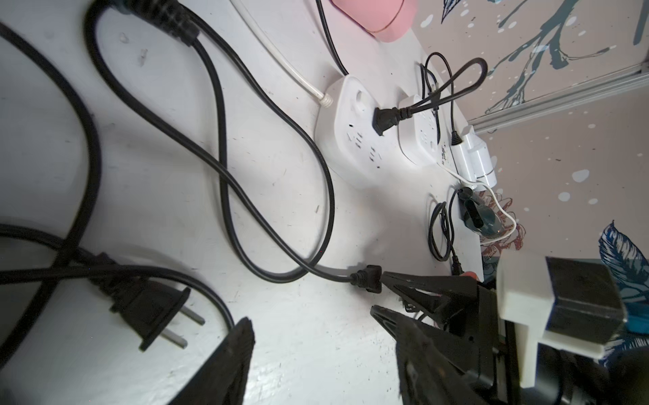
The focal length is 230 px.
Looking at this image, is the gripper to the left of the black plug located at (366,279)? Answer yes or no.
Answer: Yes
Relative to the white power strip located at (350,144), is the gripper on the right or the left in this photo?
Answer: Left
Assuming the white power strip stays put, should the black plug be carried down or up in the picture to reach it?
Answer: Up
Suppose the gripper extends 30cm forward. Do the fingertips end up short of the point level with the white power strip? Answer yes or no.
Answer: No
